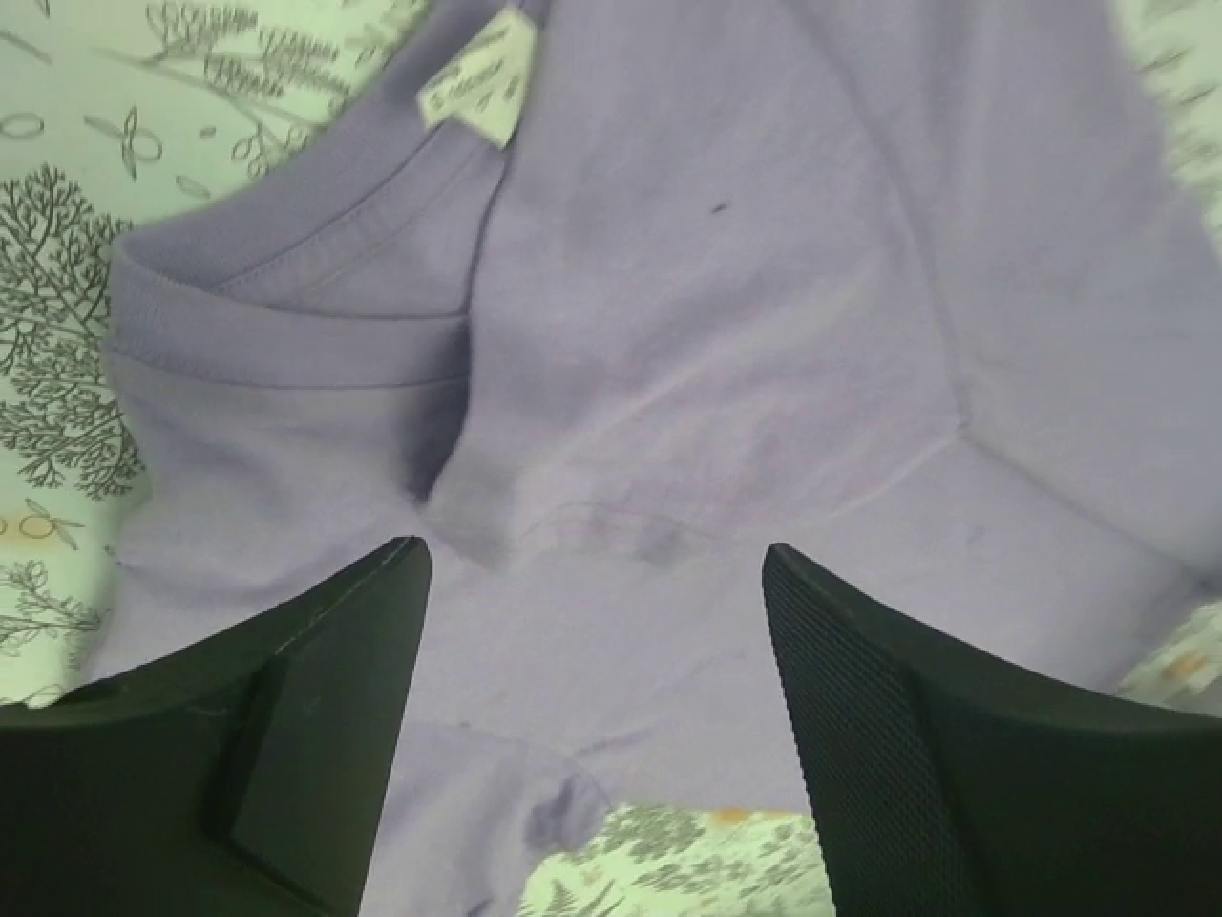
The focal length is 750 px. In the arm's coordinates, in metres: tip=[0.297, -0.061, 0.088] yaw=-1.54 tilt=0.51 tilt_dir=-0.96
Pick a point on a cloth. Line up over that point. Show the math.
Cloth: pixel (745, 306)
Going straight down, the gripper lands at: (478, 392)
Error right in the picture ≈ 0.084 m
Error up in the picture ≈ 0.009 m
Picture right, in the arm's axes = (cos(yaw), sin(yaw)) = (cos(-1.54), sin(-1.54)) = (0.031, -1.000)
Picture up, in the arm's axes = (-sin(yaw), cos(yaw)) = (1.000, 0.031)
Move = error right × picture right + error up × picture up = 0.084 × (0.031, -1.000) + 0.009 × (1.000, 0.031) = (0.012, -0.084) m
New position = tip + move = (0.297, -0.061) + (0.012, -0.084) = (0.309, -0.145) m
Length of the move = √(0.012² + (-0.084)²) = 0.085 m
Lined up to begin with (within 0.02 m)? 0.085 ≥ 0.02, so no
